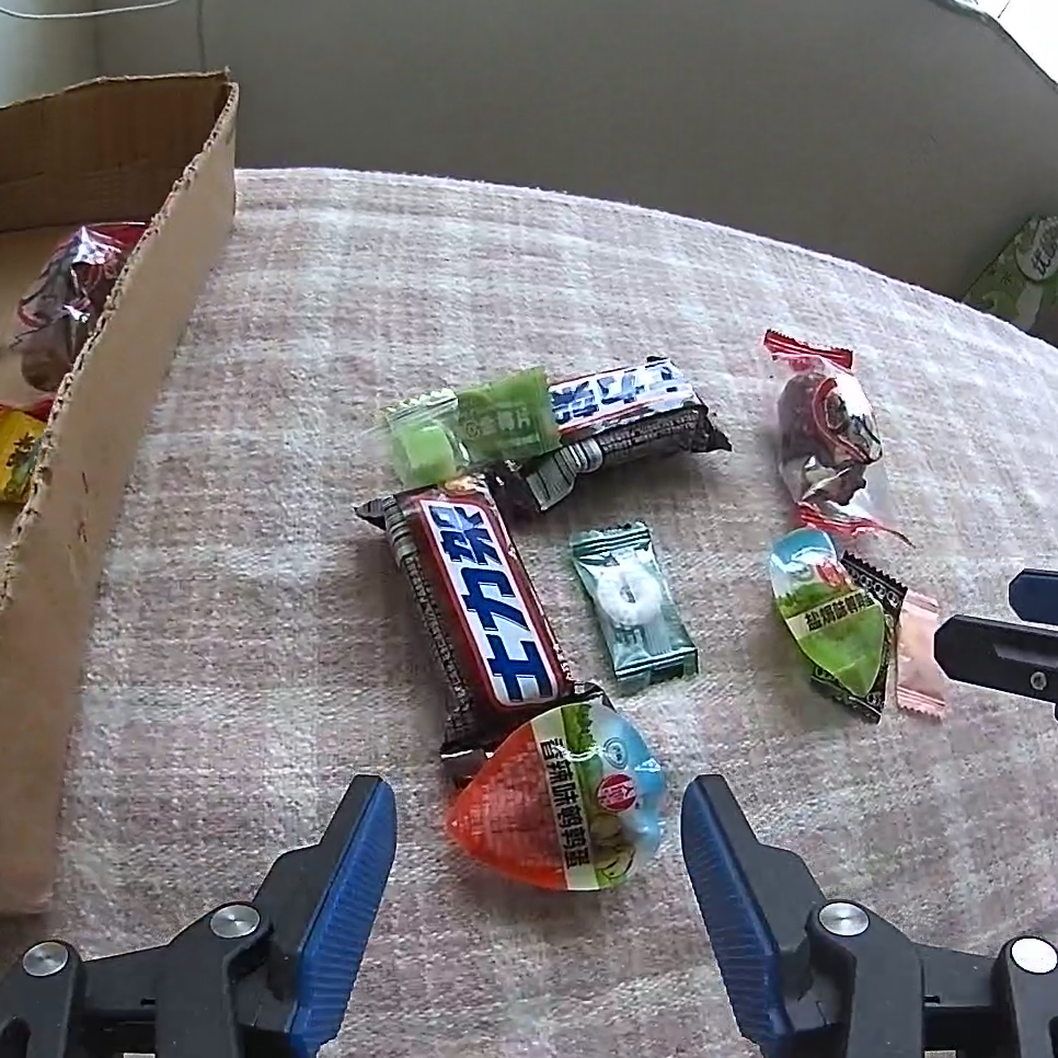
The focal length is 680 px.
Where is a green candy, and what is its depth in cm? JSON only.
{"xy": [470, 420], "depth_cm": 18.0}
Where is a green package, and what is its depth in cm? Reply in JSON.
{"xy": [1045, 256], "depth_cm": 61.6}
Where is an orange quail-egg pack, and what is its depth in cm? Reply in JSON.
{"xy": [556, 805], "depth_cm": 14.0}
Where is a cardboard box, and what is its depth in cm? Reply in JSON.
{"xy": [134, 348], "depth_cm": 13.6}
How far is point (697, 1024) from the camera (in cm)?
14.2
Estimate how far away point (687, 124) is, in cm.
55.0
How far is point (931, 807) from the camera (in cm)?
18.4
